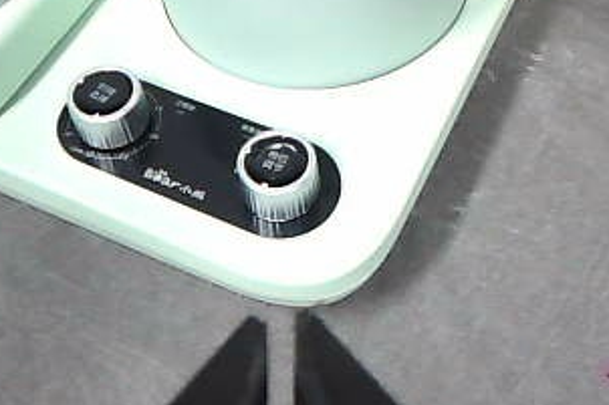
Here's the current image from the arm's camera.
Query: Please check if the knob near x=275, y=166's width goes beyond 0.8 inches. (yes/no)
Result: yes
